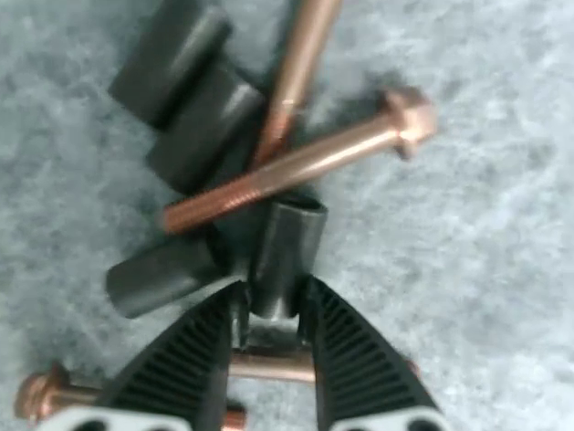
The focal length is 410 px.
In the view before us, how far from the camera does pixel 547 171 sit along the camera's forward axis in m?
0.11

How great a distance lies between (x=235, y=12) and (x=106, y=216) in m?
0.07

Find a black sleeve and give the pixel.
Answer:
[288,246]

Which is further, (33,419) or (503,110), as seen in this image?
(33,419)

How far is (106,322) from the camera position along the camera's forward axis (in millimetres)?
137

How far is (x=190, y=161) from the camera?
0.355 ft

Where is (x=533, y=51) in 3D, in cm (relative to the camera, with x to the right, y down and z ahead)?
(6.5, -4.3, 10.7)

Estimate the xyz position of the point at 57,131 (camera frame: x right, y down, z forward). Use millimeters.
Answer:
(-68, -25, 125)

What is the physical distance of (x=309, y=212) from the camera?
10.5 cm

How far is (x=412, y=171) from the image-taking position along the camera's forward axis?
11.7 cm

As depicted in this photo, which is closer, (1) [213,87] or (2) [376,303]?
(1) [213,87]

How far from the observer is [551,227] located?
116mm

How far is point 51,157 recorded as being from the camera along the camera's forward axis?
12.6 cm

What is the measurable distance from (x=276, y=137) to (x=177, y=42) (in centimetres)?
3.3

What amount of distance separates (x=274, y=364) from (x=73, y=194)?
8.1 cm

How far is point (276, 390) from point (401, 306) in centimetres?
5.1

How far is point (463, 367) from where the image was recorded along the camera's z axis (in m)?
0.13

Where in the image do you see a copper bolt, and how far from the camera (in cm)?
(299,172), 10.7 cm

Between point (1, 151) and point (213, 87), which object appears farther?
point (1, 151)
